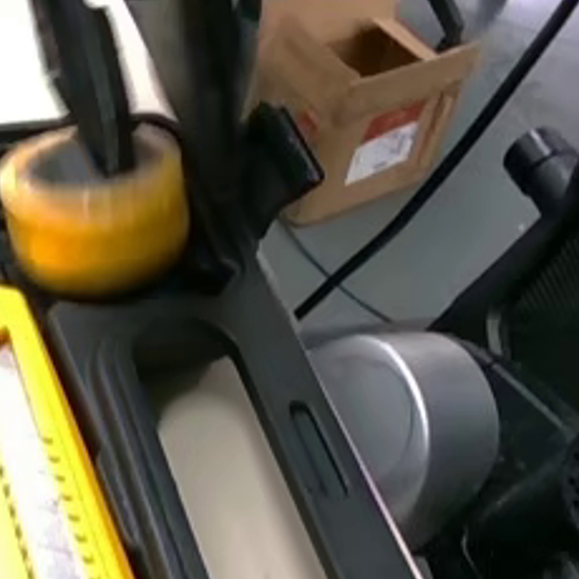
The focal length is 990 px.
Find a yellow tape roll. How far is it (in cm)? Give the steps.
Position in the image: (86, 230)
Endpoints: (5, 219), (186, 204)
Apparent size = sqrt((186 - 5)**2 + (219 - 204)**2) = 182 px
True size ~ 4.7 cm
Depth = focal length * true size / apparent size = 990 * 4.7 / 182 = 25.6 cm
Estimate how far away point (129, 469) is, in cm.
23.2
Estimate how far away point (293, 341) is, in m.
0.262
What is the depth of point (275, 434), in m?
0.242
